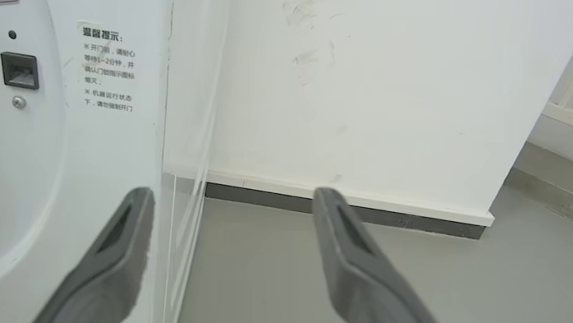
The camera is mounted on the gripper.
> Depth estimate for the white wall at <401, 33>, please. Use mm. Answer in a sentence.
The distance from the camera to the white wall at <401, 33> is 833 mm.
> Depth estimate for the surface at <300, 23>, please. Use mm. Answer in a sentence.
The distance from the camera to the surface at <300, 23> is 813 mm.
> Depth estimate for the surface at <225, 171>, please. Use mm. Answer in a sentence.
The distance from the camera to the surface at <225, 171> is 963 mm.
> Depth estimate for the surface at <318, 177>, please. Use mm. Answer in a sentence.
The distance from the camera to the surface at <318, 177> is 971 mm.
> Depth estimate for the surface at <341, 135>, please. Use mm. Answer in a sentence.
The distance from the camera to the surface at <341, 135> is 926 mm.
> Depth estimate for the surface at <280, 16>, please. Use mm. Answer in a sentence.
The distance from the camera to the surface at <280, 16> is 805 mm.
